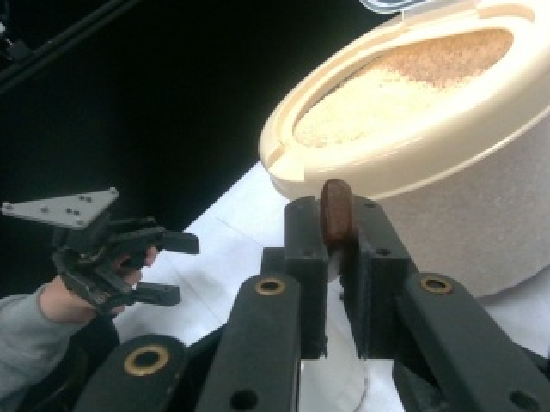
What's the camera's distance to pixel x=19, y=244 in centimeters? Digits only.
109.9

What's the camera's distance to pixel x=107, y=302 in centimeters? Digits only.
35.2

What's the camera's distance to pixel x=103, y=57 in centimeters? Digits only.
109.8

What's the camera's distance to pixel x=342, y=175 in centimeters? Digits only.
17.8

